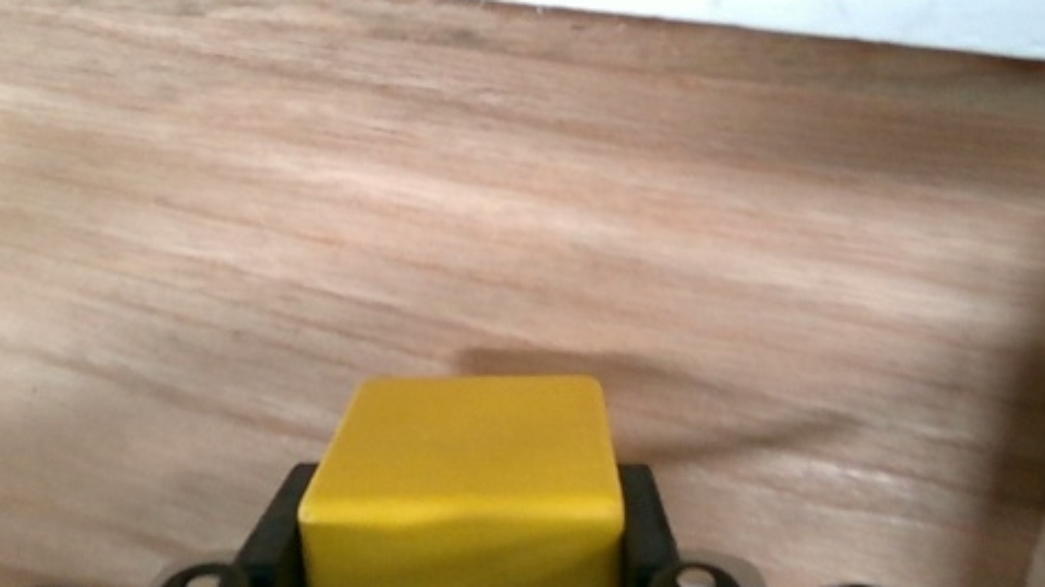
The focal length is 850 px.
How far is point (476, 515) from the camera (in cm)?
12.6
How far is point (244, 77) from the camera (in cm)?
19.2
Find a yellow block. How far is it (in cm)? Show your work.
Pixel: (463, 513)
Edges: (307, 559), (618, 559)
Size in pixels = 618 - 307 = 311 px
Real size ~ 4.7 cm
Depth = focal length * real size / size in pixels = 850 * 4.7 / 311 = 12.8 cm
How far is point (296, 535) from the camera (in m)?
0.135
